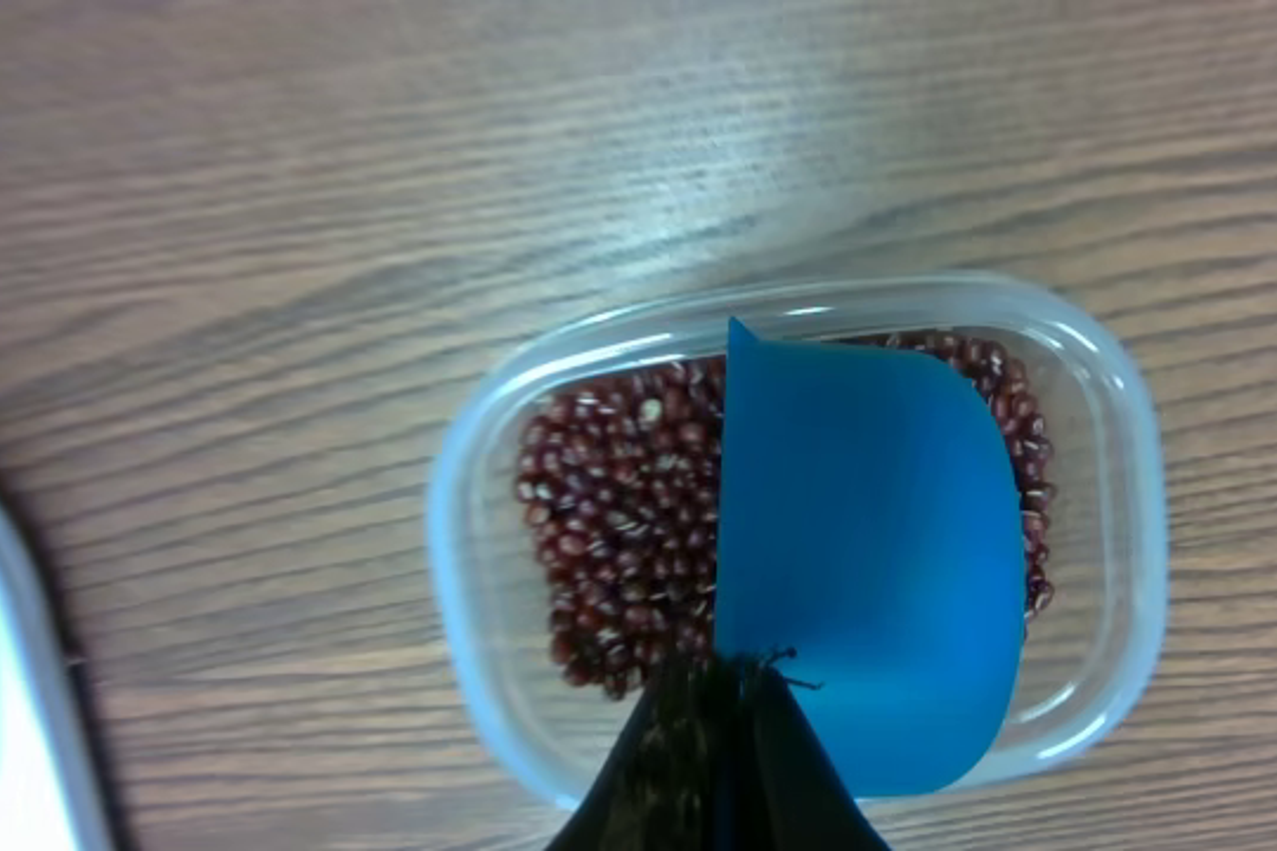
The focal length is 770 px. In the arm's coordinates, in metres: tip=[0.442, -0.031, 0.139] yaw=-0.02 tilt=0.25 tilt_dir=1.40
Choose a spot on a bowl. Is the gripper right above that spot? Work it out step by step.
Bowl: pixel (1041, 329)
Spot straight below the gripper: (725, 482)
Gap right in the picture ~ 0.067 m
Gap up in the picture ~ 0.042 m
Picture right, in the arm's axes = (cos(yaw), sin(yaw)) = (cos(-0.02), sin(-0.02)) = (1.000, -0.020)
Picture up, in the arm's axes = (-sin(yaw), cos(yaw)) = (0.020, 1.000)
Move = gap right * picture right + gap up * picture up = 0.067 * (1.000, -0.020) + 0.042 * (0.020, 1.000) = (0.068, 0.041) m
Target = tip + move = (0.442, -0.031) + (0.068, 0.041) = (0.510, 0.010) m
Length of the move = sqrt(0.068**2 + 0.041**2) = 0.079 m
Lined up (within 0.02 m)? 0.079 >= 0.02, so no
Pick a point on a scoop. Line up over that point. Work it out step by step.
Scoop: pixel (869, 509)
Spot straight below the gripper: (725, 482)
Gap right in the picture ~ 0.020 m
Gap up in the picture ~ 0.019 m (measured parallel to the ground, though from here the point appears below the landing spot)
Picture right, in the arm's axes = (cos(yaw), sin(yaw)) = (cos(-0.02), sin(-0.02)) = (1.000, -0.020)
Picture up, in the arm's axes = (-sin(yaw), cos(yaw)) = (0.020, 1.000)
Move = gap right * picture right + gap up * picture up = 0.020 * (1.000, -0.020) + 0.019 * (0.020, 1.000) = (0.020, 0.019) m
Target = tip + move = (0.442, -0.031) + (0.020, 0.019) = (0.462, -0.012) m
Length of the move = sqrt(0.020**2 + 0.019**2) = 0.028 m
Lined up to begin with (within 0.02 m)? 0.028 >= 0.02, so no
